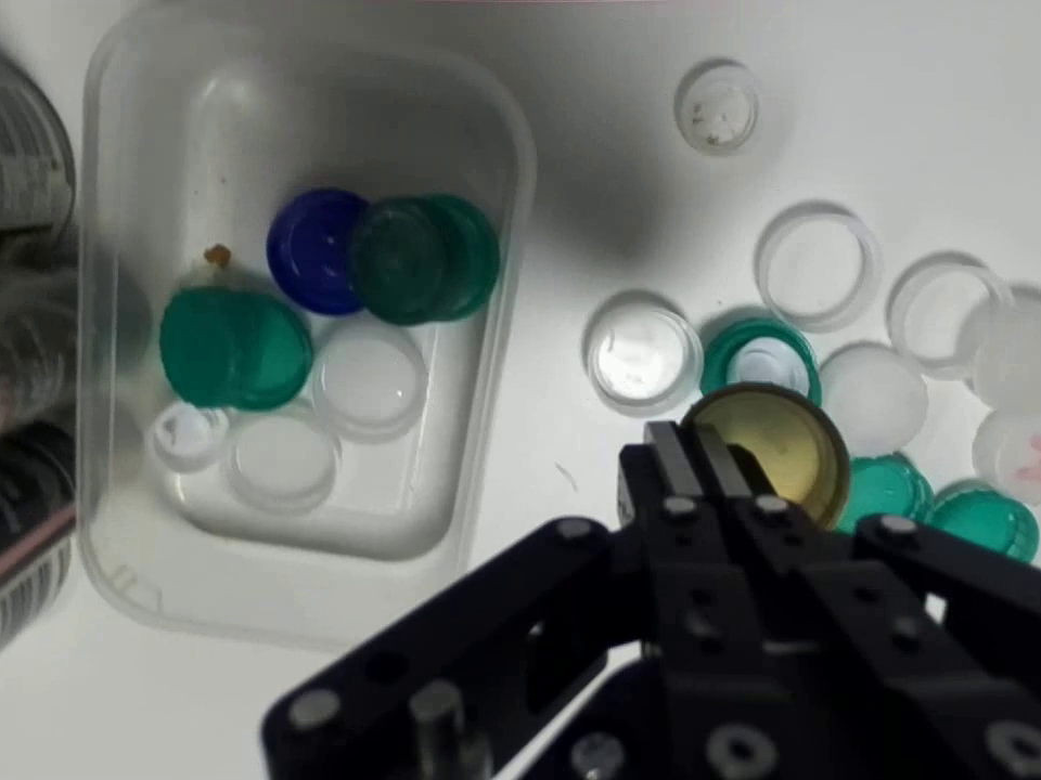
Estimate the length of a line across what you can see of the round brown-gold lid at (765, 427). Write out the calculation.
True size ≈ 3.7 cm
Endpoints: (714, 391), (849, 487)
Size in pixels = √((849 - 714)² + (487 - 391)²) = 166 px
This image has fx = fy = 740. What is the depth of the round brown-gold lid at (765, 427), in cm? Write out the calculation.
Depth = focal length × true size / size in pixels = 740 × 3.7 / 166 = 16.5 cm
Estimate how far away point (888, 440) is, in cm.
26.9
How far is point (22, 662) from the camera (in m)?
0.291
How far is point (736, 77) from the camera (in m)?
0.238
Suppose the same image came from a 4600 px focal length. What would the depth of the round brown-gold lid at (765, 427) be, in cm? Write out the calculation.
Depth = focal length × true size / size in pixels = 4600 × 3.7 / 166 = 102.5 cm
